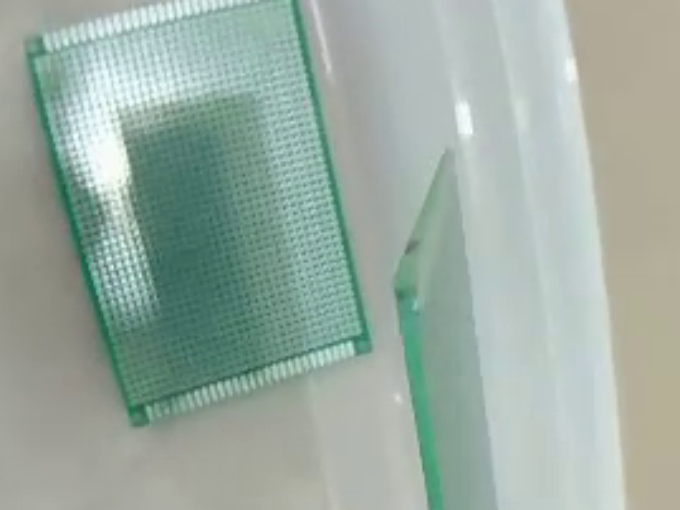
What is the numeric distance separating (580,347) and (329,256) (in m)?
0.103

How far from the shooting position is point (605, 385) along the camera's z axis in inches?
8.08

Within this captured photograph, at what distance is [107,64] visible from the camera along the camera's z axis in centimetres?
26.0

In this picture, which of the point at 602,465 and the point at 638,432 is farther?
the point at 638,432

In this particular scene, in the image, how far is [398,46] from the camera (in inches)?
10.15

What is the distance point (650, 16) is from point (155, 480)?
0.773ft

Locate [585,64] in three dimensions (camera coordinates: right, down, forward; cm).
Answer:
(8.4, -6.8, 30.8)

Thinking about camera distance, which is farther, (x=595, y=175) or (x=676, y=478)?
(x=676, y=478)

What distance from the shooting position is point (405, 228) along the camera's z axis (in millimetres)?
295

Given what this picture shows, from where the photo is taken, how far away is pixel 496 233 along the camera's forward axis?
226mm

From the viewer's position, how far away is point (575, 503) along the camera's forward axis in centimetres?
22.3

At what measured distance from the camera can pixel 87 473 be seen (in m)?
0.275

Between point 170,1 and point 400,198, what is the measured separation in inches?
3.74

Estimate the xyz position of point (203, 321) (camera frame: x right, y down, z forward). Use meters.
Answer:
(-0.042, 0.020, 0.279)

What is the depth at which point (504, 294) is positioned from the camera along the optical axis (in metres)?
0.231

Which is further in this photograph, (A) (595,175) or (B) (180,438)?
(A) (595,175)

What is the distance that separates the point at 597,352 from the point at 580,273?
1.9cm

